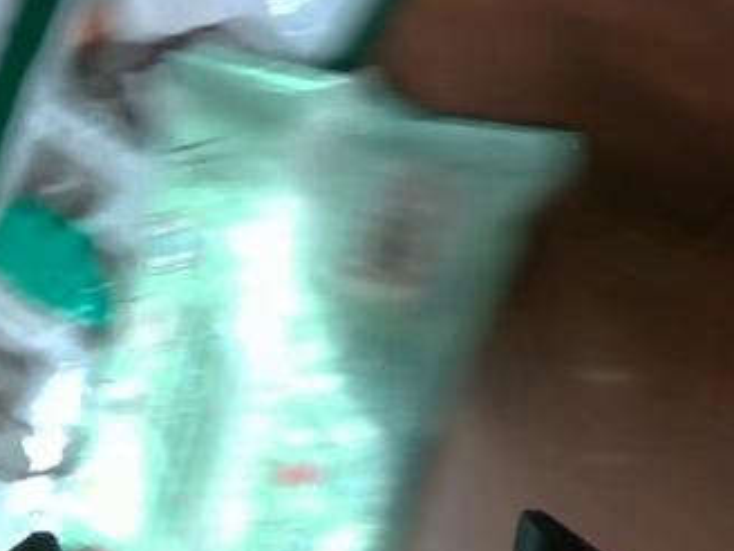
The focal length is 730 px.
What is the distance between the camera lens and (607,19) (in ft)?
0.530

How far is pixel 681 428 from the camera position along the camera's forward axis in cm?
16.1

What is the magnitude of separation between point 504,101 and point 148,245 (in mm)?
83

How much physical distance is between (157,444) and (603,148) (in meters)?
0.115

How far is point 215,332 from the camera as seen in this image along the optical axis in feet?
0.499

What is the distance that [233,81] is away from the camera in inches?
6.33

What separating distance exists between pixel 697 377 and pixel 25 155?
0.527ft

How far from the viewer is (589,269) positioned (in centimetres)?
16.3

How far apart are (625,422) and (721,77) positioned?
0.073 meters

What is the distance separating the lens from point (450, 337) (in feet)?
0.499

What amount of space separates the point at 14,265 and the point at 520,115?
124 mm

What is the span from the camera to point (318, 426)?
15.2 centimetres

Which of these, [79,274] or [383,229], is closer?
[383,229]

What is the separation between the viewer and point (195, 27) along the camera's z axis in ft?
0.537

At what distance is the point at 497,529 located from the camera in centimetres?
16.8

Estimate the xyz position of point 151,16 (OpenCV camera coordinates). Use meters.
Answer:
(-0.049, -0.059, 0.164)

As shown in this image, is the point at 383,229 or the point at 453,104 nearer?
the point at 383,229

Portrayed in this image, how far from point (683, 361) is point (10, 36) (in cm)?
17.3

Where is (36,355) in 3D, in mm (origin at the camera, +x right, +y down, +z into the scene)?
(-82, 20, 171)

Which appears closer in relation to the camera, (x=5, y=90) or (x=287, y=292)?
(x=287, y=292)

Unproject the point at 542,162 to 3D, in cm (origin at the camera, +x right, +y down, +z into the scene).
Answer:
(3.5, -2.3, 15.4)
